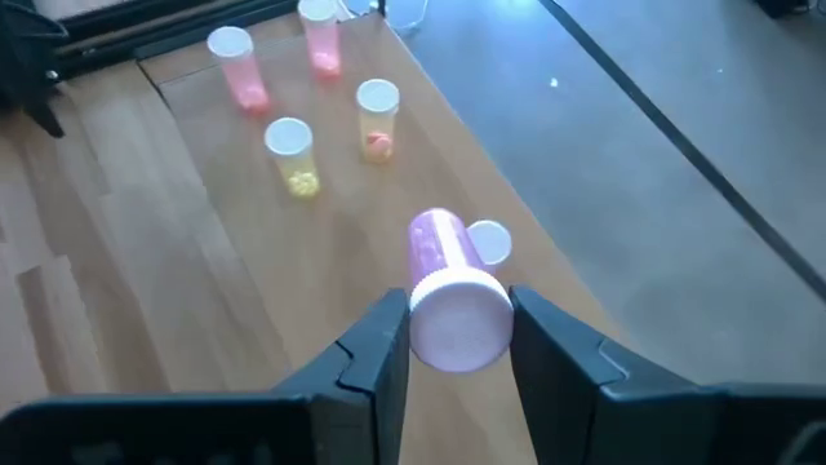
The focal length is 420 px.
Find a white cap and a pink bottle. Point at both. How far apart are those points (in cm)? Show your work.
White cap: pixel (460, 302), depth ~ 9.6 cm
Pink bottle: pixel (227, 40), depth ~ 27.8 cm
Difference in the image plane ~ 20.1 cm
Depth difference = 27.8 - 9.6 = 18.2 cm
Total distance = sqrt(difference in the image plane**2 + depth difference**2) = sqrt(20.1**2 + 18.2**2) = 27.1 cm
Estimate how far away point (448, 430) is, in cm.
25.0
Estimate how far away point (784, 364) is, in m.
1.287
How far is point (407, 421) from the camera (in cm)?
24.9
